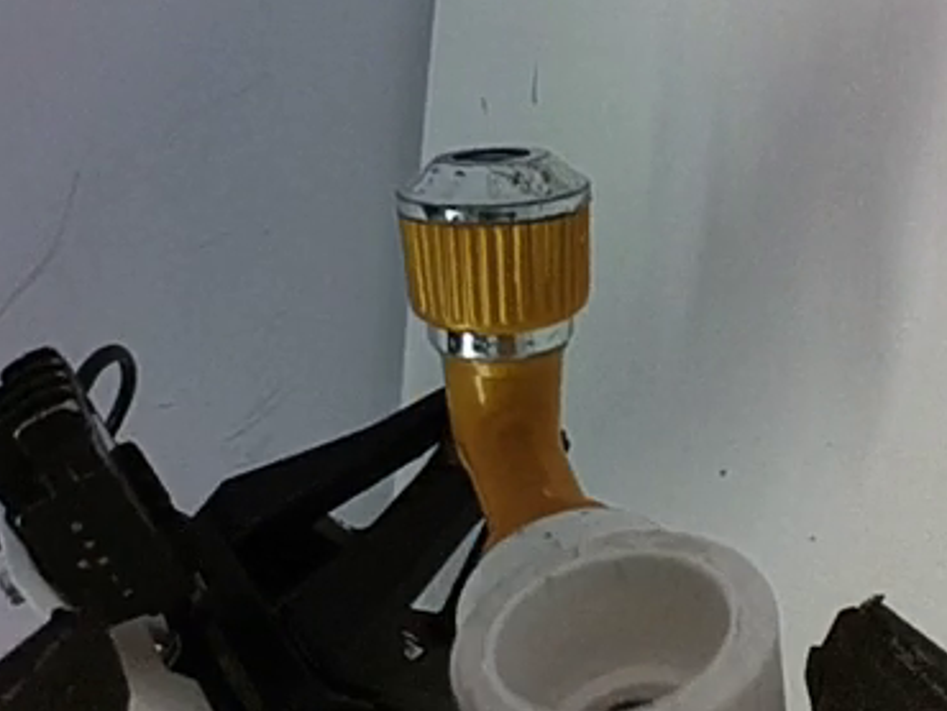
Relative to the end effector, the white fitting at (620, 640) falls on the right.
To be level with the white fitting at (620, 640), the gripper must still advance 1.5 cm.
